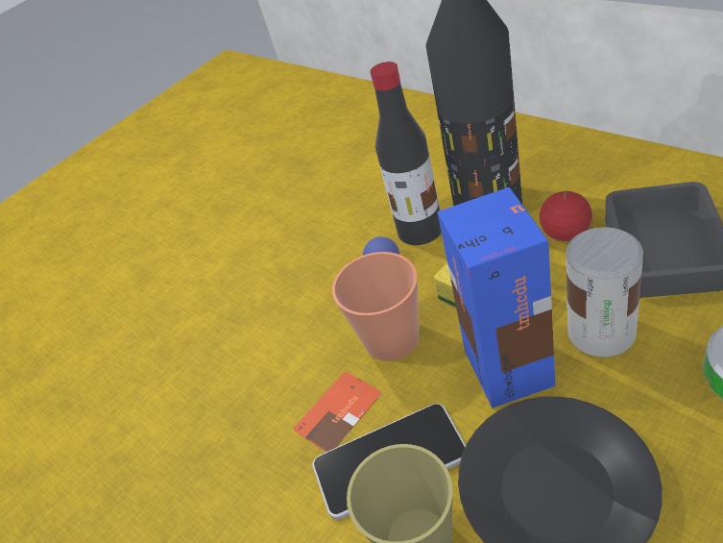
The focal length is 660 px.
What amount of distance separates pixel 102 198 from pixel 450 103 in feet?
2.142

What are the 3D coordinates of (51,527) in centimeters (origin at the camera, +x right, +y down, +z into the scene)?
(-31.6, 26.0, 67.2)

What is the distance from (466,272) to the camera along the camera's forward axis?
20.98 inches

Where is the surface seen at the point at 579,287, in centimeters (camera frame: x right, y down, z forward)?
(20.0, 1.5, 60.7)

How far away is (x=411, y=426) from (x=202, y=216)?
51.0 cm

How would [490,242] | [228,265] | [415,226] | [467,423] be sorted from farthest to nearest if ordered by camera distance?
[228,265], [415,226], [467,423], [490,242]

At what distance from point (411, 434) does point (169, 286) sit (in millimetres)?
425

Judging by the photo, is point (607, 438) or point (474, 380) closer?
point (607, 438)

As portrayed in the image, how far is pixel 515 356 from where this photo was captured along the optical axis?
0.604 metres

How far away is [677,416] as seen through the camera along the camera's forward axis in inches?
23.67

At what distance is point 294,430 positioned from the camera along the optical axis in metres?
0.686

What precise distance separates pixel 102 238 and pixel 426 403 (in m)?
0.607

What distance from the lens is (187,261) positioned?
0.927m

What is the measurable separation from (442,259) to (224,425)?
32.2 cm

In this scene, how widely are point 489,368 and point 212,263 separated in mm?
454

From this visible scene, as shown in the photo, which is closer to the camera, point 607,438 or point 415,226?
point 607,438

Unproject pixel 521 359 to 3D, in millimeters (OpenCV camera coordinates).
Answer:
(148, 82, 610)

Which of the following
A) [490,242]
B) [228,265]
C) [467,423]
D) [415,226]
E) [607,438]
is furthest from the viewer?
[228,265]

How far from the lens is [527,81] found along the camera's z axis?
1.114 m

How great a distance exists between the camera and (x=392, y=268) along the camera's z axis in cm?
71.6

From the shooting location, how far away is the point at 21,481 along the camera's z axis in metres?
0.722

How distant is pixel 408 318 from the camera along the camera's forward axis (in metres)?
0.678
